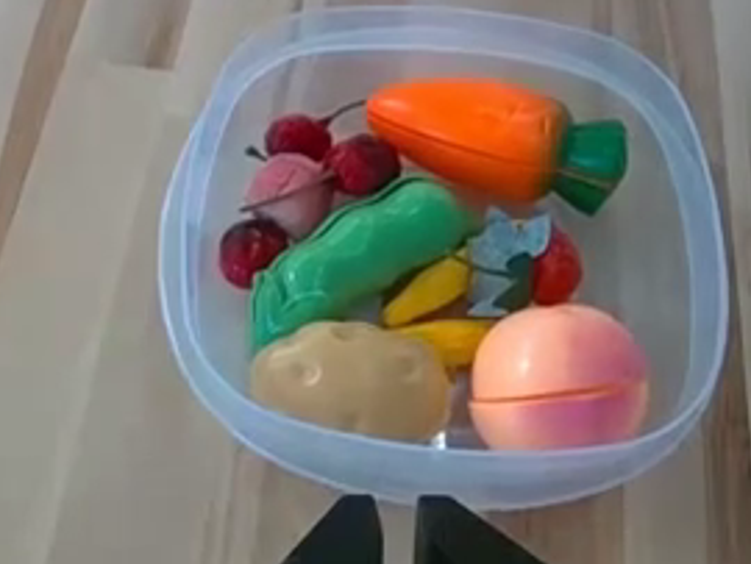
### If the image's left-right axis were kept as is, which side of the orange carrot would the green pepper @ (351,262) be on: right or left?
Left.

### Moving the tan potato only sideways to close the gap with the orange carrot, does it go left or right?
Right.

### Suppose the photo is turned upside down. Does the green pepper @ (351,262) end up nearer the bottom than the orange carrot?
No.

